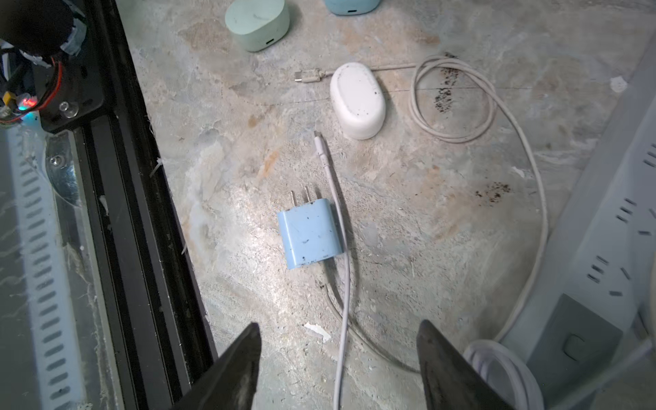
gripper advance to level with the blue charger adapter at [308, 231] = 86 mm
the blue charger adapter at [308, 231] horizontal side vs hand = left
